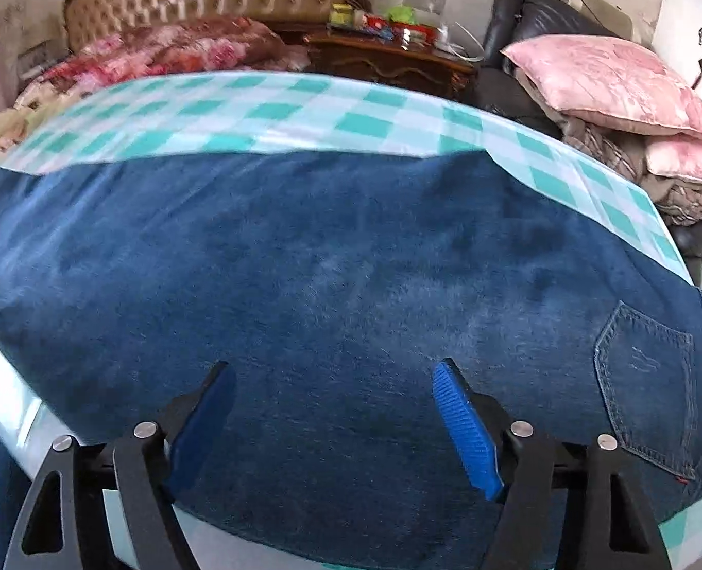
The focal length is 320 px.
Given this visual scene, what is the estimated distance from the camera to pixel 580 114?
46.8 centimetres

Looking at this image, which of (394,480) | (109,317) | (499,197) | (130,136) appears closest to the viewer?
(394,480)

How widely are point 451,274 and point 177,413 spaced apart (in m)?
0.159

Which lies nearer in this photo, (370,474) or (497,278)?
(370,474)

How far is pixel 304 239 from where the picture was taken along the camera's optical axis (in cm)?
18.8

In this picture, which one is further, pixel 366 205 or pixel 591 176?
pixel 591 176

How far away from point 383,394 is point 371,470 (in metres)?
0.036

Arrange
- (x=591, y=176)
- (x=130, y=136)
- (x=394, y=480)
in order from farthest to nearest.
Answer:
(x=591, y=176) → (x=130, y=136) → (x=394, y=480)

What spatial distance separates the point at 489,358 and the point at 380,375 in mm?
59

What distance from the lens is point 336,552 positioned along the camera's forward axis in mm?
92

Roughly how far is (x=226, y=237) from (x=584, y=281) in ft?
0.826

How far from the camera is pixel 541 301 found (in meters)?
0.177

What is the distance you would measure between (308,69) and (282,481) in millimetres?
1172

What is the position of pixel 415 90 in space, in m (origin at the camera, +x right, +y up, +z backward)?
(0.222, 0.651, -0.904)

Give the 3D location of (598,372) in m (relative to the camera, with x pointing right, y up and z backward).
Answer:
(0.154, -0.054, -0.147)

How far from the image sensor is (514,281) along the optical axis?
185 millimetres

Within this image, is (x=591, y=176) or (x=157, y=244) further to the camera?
(x=591, y=176)

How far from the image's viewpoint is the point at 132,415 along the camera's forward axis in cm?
11.6

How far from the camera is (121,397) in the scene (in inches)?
4.71

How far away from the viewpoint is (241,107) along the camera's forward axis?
0.345m

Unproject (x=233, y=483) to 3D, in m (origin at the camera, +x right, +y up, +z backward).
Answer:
(-0.048, -0.082, -0.106)

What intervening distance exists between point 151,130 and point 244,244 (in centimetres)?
28.0

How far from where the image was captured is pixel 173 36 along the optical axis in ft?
2.650
